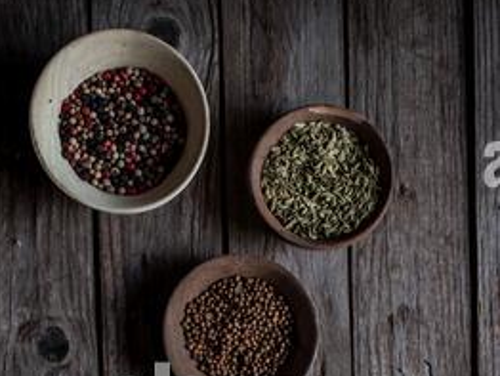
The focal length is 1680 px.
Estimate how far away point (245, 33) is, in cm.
102.2
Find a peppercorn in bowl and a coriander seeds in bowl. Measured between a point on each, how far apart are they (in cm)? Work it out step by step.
Peppercorn in bowl: at (119, 121), depth ≈ 99.9 cm
Coriander seeds in bowl: at (239, 329), depth ≈ 100.1 cm
Difference across the image ≈ 14.3 cm
Depth difference = 100.1 − 99.9 = 0.2 cm
Distance = √(difference across the image² + depth difference²) = √(14.3² + 0.2²) = 14.3 cm
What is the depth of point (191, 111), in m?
0.998
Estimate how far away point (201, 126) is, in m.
0.992
